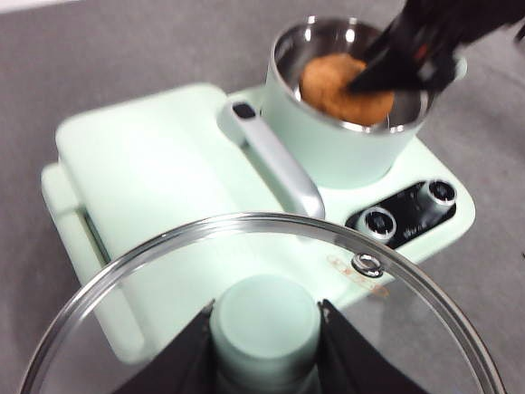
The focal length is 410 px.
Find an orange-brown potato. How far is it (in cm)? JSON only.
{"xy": [327, 74], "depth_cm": 38.2}
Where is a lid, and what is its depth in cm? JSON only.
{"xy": [170, 276], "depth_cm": 18.1}
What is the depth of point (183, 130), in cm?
37.6
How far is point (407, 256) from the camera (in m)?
0.378
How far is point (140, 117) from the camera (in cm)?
37.6
